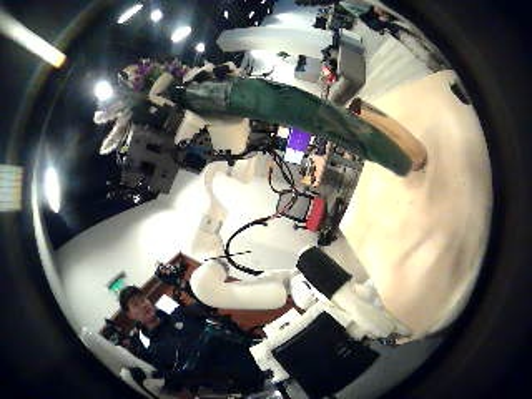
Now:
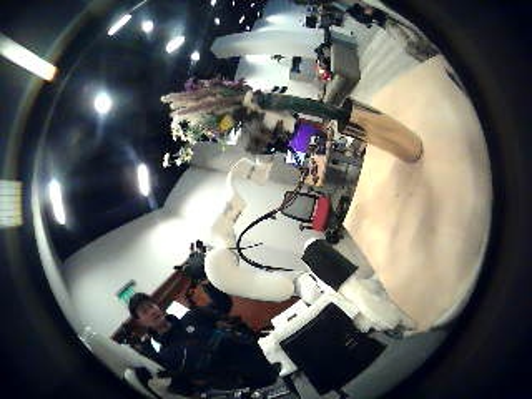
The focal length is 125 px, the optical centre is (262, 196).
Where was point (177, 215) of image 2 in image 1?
[171, 206]
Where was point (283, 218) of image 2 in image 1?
[277, 216]
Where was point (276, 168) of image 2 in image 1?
[274, 166]
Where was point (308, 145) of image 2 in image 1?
[307, 145]
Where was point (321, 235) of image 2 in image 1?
[315, 237]
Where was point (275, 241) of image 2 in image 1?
[268, 239]
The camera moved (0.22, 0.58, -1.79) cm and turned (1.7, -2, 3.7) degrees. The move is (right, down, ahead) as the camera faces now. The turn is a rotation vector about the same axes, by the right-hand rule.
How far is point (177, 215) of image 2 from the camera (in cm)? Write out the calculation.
Match in image 1: (171, 206)
Lens distortion: too large to triangulate
Depth by eye ≈ 200.4 cm
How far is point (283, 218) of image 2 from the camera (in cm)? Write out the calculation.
Match in image 1: (277, 216)
Lens distortion: small
Without the rotation = (277, 216) rotated by (-1.7, 2, -3.7) degrees = (283, 219)
Parallax in y = 219 - 218 = 1 px, too small to triangulate
Depth by eye ≈ 229.5 cm
